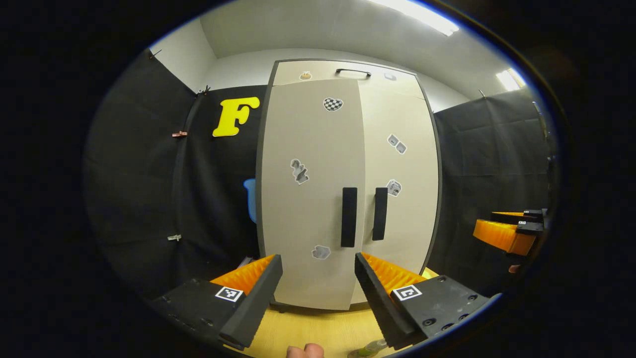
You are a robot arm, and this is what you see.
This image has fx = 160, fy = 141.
what depth is the cabinet at (x=348, y=199) at -> 0.307 m.
Tell me how far into the scene pixel (x=324, y=292) sits, measured from the camera. -> 0.328 m.
What distance separates pixel (x=287, y=154) from the cabinet at (x=348, y=199)? -> 0.181 m.
Let me know the depth of pixel (x=337, y=75). -> 0.430 m.
What distance is pixel (x=285, y=215) from the camera at? -> 0.360 m.
I need the depth offset of pixel (x=186, y=136) relative to pixel (x=404, y=255), please. -> 0.377 m.
